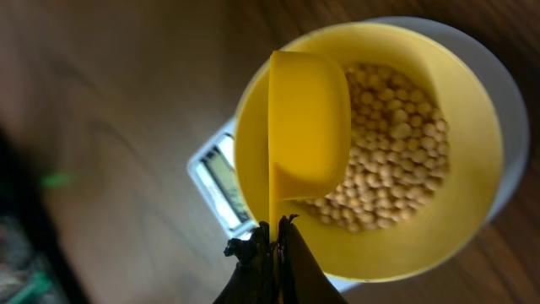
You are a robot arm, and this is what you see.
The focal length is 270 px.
Along the camera's viewing axis, the pale-yellow bowl seen at (472, 210) is 4.7 in out.
The yellow scoop seen at (308, 118) appears at a camera distance of 3.7 in.
Measured from the camera, the beans seen at (392, 169) is 5.9 in away.
Measured in 3D, the distance from the yellow scoop seen at (308, 118) to the pale-yellow bowl seen at (472, 210) is 3.5 in.
Comparing how far the spot at (519, 121) and the spot at (113, 94) are from the camera, the farther is the spot at (113, 94).
Comparing the spot at (243, 291) and the spot at (39, 200), the smaller distance from the camera belongs to the spot at (243, 291).
The camera sees the spot at (219, 15) at a depth of 9.5 in.
The depth of the spot at (310, 171) is 3.8 in.
